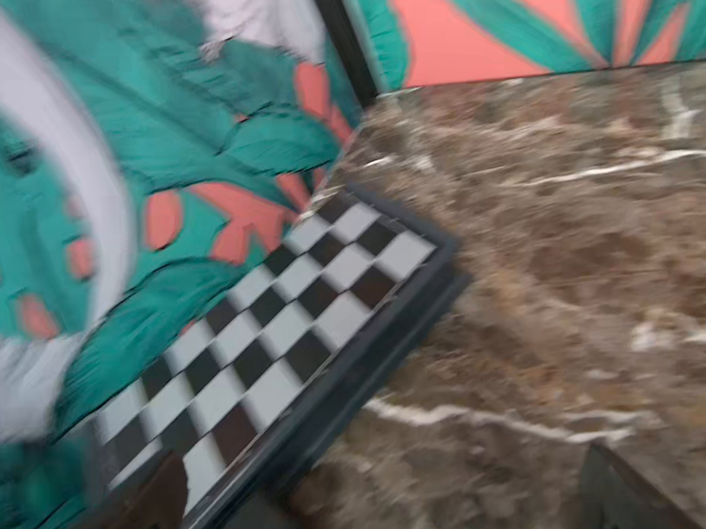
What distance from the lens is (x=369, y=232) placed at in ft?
0.94

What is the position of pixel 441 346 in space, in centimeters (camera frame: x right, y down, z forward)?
(5.6, 4.7, 25.4)

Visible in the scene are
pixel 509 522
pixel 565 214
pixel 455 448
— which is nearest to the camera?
pixel 509 522

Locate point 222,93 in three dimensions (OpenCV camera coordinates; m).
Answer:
(-0.120, -0.150, 0.378)

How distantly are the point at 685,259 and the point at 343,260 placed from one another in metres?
0.20

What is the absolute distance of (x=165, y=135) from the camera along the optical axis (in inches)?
13.56

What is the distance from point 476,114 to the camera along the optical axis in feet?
1.24

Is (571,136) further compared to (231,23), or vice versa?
(231,23)

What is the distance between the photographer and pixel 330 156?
0.50 m

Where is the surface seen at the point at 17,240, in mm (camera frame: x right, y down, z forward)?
(-219, -16, 281)

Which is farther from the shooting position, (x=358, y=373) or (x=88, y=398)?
(x=88, y=398)

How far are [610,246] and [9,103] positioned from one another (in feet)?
1.27

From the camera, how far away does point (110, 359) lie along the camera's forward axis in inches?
13.29

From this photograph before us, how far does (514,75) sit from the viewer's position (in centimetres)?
41.8

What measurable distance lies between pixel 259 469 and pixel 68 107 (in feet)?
0.85

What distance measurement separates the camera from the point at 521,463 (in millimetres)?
198

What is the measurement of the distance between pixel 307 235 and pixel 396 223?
2.91 inches

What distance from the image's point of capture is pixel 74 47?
0.29 m

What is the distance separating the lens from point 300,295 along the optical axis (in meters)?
0.28

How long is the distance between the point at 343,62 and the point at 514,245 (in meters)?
0.34

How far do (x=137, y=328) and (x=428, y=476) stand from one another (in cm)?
26.2

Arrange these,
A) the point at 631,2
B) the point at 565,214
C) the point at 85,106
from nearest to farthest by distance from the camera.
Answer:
1. the point at 565,214
2. the point at 85,106
3. the point at 631,2

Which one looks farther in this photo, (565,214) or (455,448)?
(565,214)
